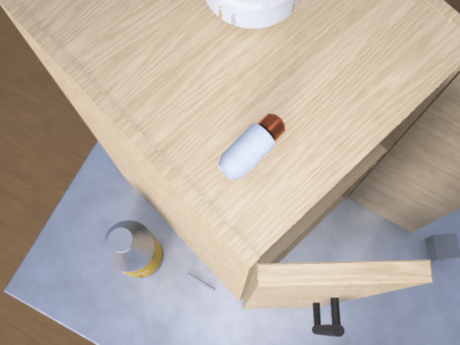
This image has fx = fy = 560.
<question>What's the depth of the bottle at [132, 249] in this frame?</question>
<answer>Roughly 703 mm</answer>
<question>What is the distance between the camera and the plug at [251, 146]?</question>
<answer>Roughly 352 mm</answer>
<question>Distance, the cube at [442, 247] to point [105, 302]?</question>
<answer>Roughly 501 mm</answer>
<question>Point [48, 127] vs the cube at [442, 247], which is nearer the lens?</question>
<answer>The cube at [442, 247]</answer>
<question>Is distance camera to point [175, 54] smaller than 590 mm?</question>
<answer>Yes</answer>
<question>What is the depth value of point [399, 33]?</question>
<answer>Roughly 396 mm</answer>
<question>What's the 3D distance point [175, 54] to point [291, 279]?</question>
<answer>Roughly 174 mm</answer>
